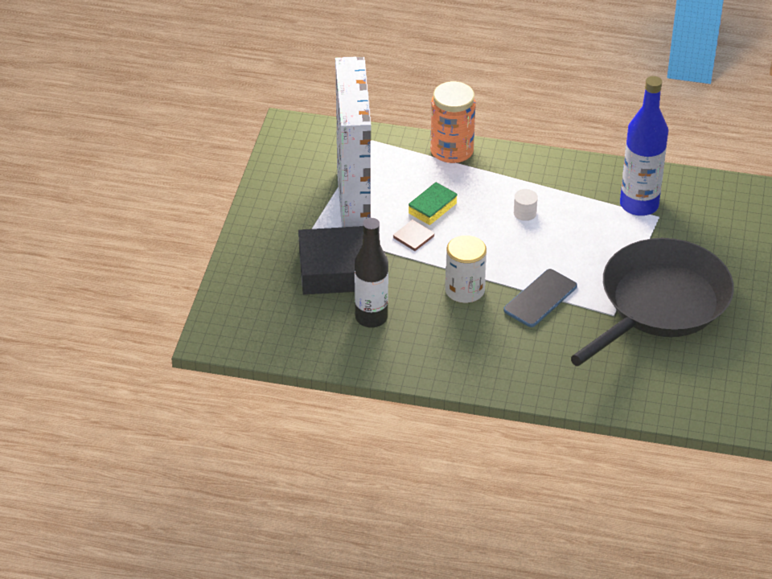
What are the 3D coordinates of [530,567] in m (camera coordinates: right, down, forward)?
(0.309, 0.595, 4.490)

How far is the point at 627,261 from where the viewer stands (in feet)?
12.829

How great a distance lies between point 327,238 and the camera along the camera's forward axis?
153.88 inches

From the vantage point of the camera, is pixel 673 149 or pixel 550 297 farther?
pixel 673 149

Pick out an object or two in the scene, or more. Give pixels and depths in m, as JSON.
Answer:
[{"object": "box", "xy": [329, 259], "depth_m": 3.868}, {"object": "bottle", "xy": [371, 277], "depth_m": 3.730}]

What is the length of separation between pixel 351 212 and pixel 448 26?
6.620 feet

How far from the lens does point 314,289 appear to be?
12.681 feet

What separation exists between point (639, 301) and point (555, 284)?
0.520 ft

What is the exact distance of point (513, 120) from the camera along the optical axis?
5.554 metres

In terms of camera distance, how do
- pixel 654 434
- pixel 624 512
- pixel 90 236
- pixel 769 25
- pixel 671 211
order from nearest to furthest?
pixel 654 434, pixel 671 211, pixel 624 512, pixel 90 236, pixel 769 25

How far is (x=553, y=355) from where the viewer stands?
377.1 cm

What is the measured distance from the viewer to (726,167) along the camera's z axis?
542.2cm

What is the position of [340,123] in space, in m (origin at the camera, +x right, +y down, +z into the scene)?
(-0.082, -0.301, 3.800)

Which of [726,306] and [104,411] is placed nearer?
[726,306]

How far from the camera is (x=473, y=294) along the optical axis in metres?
3.847

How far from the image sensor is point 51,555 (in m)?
4.508

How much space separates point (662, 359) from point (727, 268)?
234 mm

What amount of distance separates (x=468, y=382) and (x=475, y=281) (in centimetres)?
20.9
